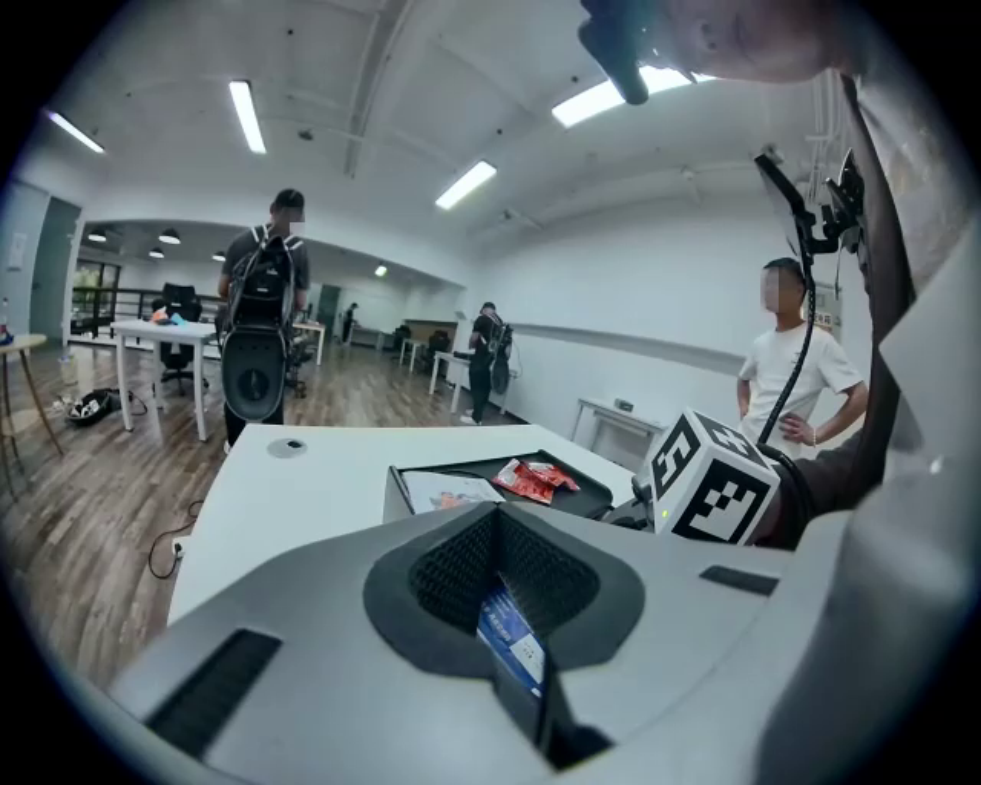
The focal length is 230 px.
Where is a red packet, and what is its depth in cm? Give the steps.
Position in the image: (515, 476)
Edges: (502, 469), (553, 495)
Apparent span = √((553 − 502)² + (495 − 469)²) = 57 px
Real span ≈ 6.8 cm
Depth = focal length × real span / apparent span = 230 × 6.8 / 57 = 27.4 cm
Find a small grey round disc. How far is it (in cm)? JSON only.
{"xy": [284, 448], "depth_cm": 29.3}
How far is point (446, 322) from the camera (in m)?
4.798
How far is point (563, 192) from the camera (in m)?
2.314
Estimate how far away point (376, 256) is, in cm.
326.4
